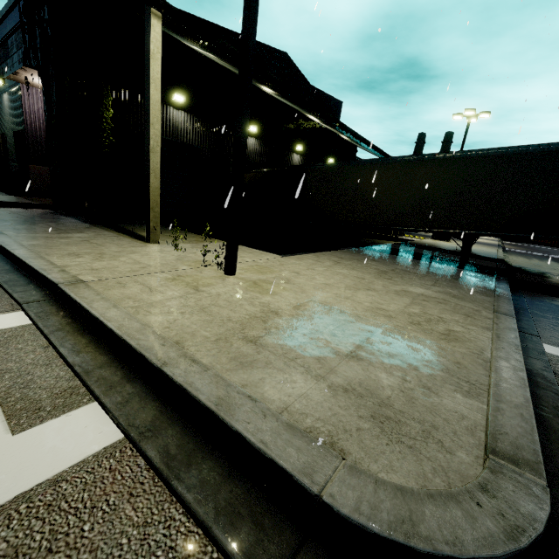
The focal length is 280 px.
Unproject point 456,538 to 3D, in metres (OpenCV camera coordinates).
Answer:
(0.88, 1.29, 1.39)

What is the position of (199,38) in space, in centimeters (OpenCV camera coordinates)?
(-207, -625, 725)

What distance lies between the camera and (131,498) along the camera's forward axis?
1.65 metres

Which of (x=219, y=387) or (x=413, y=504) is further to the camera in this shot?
(x=219, y=387)

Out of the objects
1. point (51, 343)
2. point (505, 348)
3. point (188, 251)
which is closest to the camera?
point (51, 343)

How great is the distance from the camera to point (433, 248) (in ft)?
54.3

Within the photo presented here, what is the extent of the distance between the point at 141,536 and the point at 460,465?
77.3 inches

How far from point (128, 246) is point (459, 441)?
23.7 feet

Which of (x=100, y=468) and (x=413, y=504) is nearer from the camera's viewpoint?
(x=413, y=504)

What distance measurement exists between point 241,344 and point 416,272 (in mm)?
7122

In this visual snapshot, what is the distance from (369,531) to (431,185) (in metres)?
11.4

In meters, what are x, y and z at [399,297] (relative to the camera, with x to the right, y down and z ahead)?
(2.38, 0.35, 5.53)

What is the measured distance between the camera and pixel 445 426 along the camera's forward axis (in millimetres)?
2178

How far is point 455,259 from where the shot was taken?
12.5m

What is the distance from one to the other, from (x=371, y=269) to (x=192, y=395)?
6770mm

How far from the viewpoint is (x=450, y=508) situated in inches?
60.2

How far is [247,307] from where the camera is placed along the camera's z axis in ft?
13.2

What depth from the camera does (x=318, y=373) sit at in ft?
8.73

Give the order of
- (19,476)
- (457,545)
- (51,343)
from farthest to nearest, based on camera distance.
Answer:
(51,343) → (19,476) → (457,545)

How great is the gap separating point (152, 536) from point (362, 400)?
65.7 inches

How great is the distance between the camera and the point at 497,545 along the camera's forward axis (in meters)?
1.38

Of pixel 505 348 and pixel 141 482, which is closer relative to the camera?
pixel 141 482

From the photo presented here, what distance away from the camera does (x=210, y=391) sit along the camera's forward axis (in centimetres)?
219
